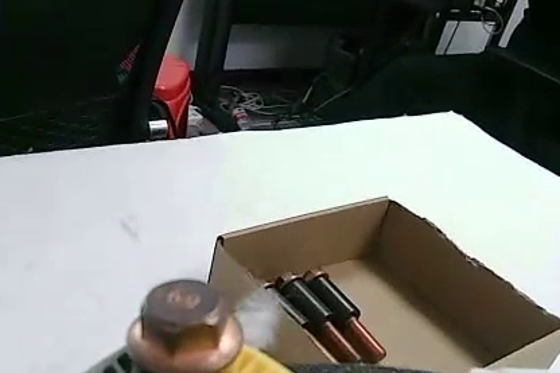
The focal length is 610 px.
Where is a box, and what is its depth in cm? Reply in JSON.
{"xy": [444, 315], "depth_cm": 41.3}
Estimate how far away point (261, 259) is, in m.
0.386
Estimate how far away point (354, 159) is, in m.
0.590
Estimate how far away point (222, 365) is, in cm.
10.9
